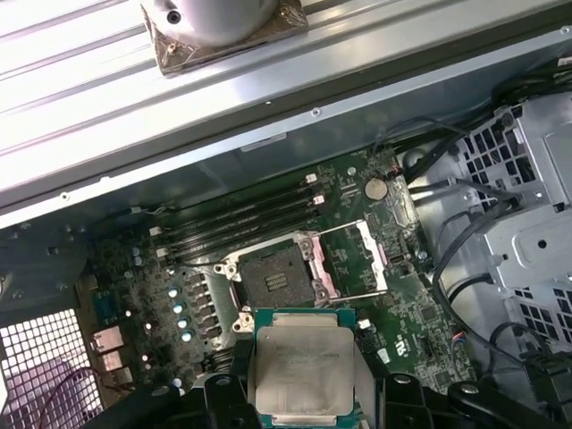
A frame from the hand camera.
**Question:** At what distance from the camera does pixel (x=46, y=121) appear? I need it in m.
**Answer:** 0.365 m

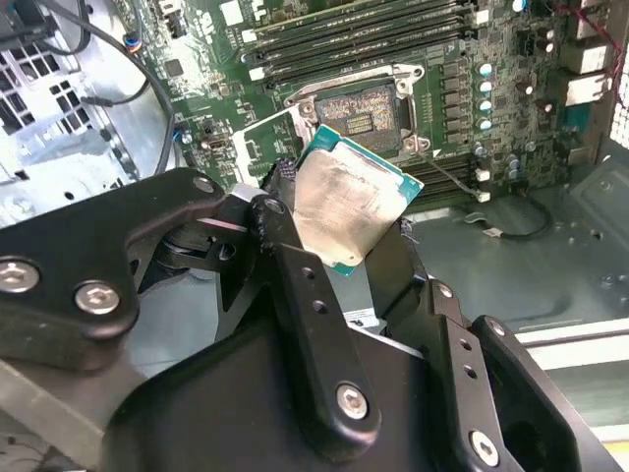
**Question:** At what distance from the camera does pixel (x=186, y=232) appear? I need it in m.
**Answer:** 0.099 m

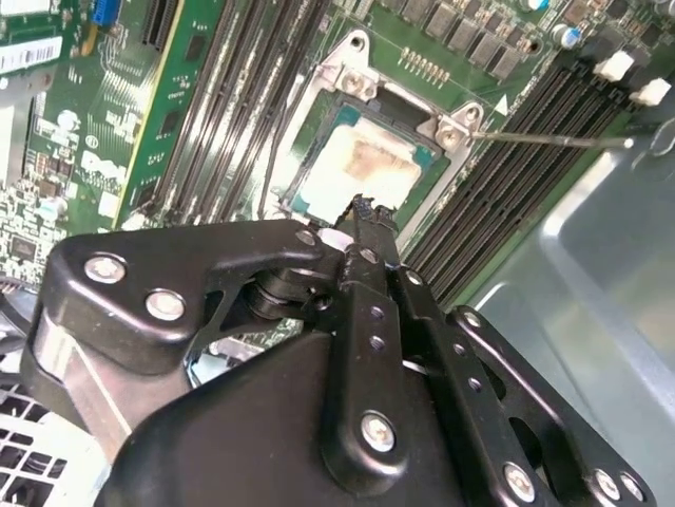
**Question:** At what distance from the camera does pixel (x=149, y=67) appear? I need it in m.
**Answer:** 0.164 m

